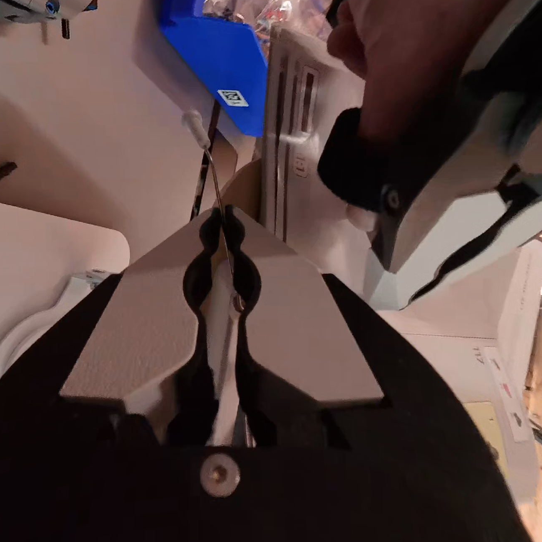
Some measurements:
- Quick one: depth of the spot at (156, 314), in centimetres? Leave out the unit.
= 7.9
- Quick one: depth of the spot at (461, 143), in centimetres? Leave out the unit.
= 8.1
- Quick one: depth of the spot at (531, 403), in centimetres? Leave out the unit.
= 511.0
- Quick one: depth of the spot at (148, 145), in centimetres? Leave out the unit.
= 32.2
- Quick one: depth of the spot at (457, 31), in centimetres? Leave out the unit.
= 8.4
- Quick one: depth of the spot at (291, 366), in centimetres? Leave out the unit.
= 7.3
